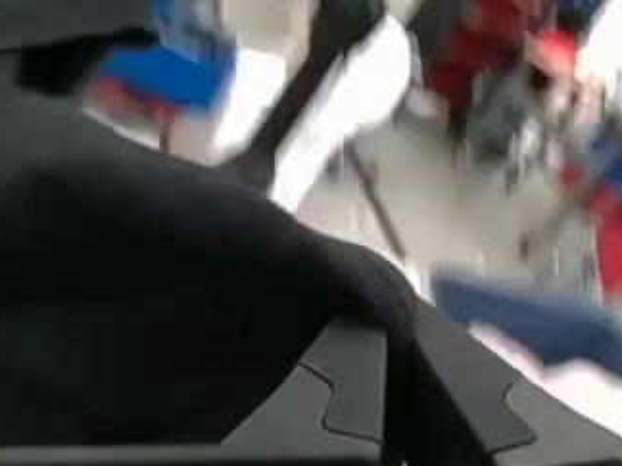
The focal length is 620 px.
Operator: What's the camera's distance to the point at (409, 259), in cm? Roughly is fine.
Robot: It's about 292 centimeters away.
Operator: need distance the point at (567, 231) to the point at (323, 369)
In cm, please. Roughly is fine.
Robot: 377 centimeters
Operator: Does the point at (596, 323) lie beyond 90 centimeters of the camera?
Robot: No
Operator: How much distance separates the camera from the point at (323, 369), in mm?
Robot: Approximately 75 millimeters.
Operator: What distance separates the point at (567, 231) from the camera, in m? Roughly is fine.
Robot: Somewhere near 3.54 meters.
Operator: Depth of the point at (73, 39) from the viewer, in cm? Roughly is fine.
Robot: 25 centimeters, roughly.
